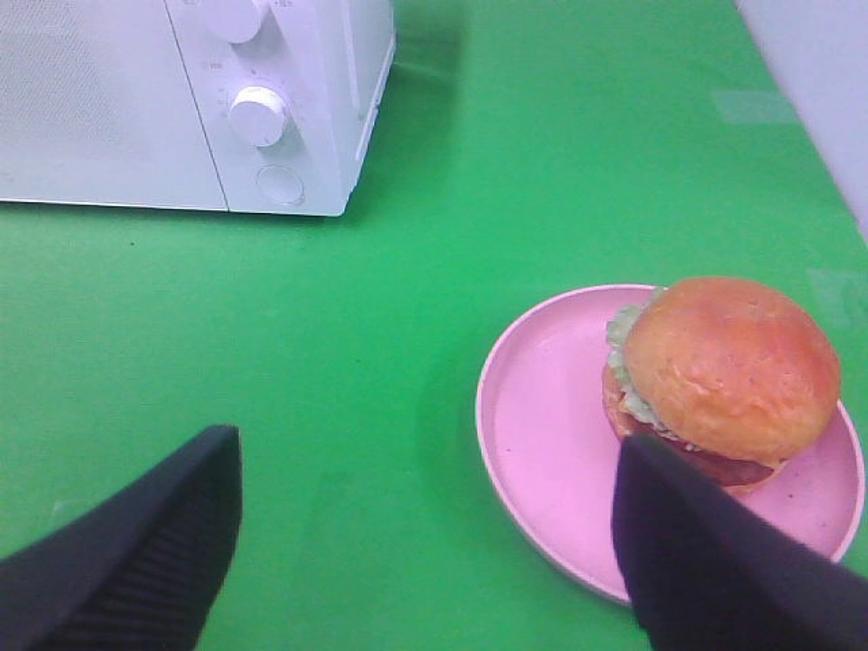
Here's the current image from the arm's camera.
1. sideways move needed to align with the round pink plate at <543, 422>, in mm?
Right 70 millimetres
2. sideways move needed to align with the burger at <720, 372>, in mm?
Right 123 millimetres
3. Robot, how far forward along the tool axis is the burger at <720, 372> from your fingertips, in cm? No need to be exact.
15 centimetres
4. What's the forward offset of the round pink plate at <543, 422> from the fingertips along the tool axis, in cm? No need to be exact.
25 centimetres
